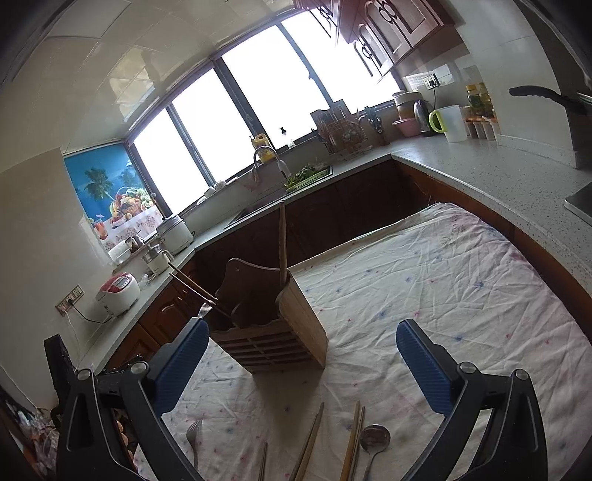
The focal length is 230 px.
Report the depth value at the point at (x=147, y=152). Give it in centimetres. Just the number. 192.1
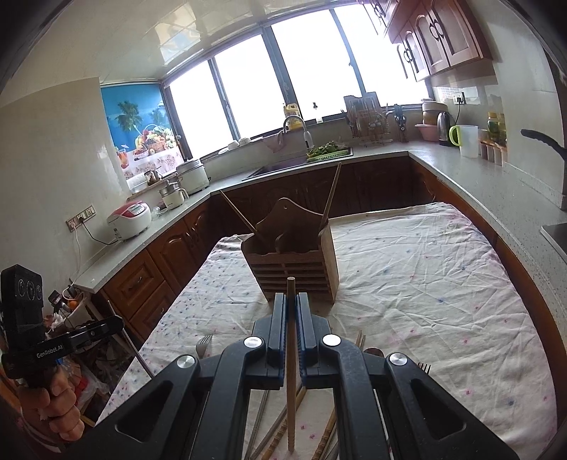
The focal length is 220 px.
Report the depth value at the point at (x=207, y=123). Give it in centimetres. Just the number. 202.3
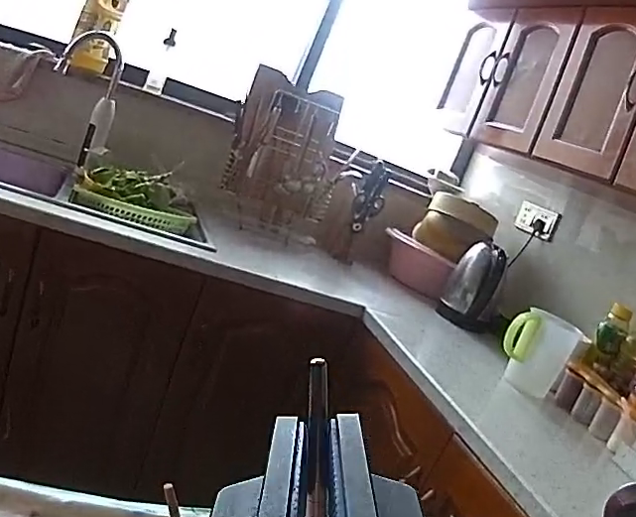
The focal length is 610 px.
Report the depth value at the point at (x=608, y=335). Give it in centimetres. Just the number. 128.6
